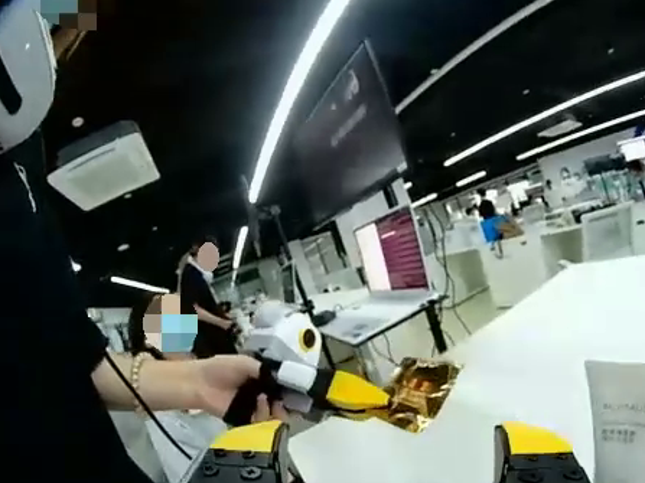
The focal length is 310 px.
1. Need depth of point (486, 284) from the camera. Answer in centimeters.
It's roughly 341.5 centimeters from the lens.
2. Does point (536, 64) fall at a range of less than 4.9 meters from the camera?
yes
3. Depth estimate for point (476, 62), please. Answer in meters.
2.618 meters.
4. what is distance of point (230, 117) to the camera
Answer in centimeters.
Point (230, 117) sits about 279.3 centimeters away.
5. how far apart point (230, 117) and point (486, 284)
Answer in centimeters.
Looks like 355.8 centimeters.
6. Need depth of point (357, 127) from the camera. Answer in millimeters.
Roughly 726 millimeters.
